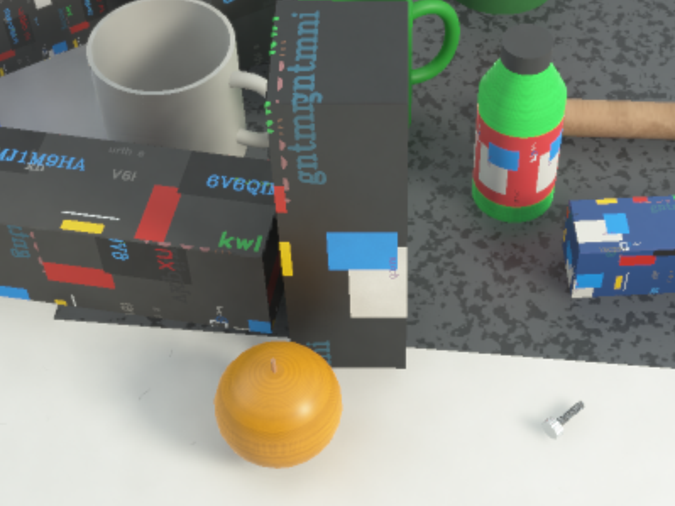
Please tell me whether the mug located at x=164, y=61 or the box located at x=112, y=227 is farther from the camera.
a: the mug b: the box

a: the mug

Does the spot at x=626, y=202 sit beyond the 1300mm mark from the camera?
a: No b: Yes

a: No

The box located at x=112, y=227 from the mug located at x=164, y=61, distance?
a: 313mm b: 180mm c: 59mm d: 103mm

b: 180mm

Checking: how far is the spot at x=186, y=253 from my camera right now?
a: 745mm b: 1172mm

a: 745mm

What's the camera depth reading for the spot at x=146, y=236?
a: 357mm b: 3284mm c: 748mm d: 1568mm

c: 748mm

the depth at the spot at x=168, y=0?
a: 853mm b: 1507mm

a: 853mm

Estimate how far from the lens the spot at x=550, y=146 is.
a: 2976mm b: 1537mm c: 794mm d: 410mm

c: 794mm

